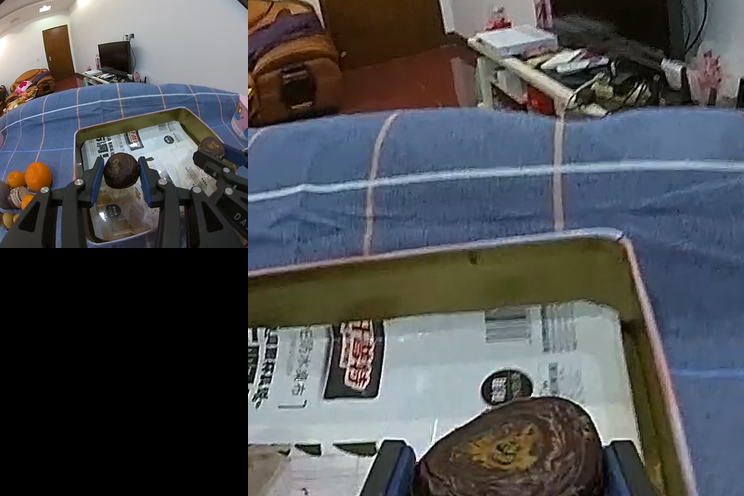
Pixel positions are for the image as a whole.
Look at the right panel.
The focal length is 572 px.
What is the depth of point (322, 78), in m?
2.987
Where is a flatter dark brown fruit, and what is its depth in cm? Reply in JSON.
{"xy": [507, 486], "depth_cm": 10.4}
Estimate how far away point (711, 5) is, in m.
1.296
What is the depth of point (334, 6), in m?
3.687
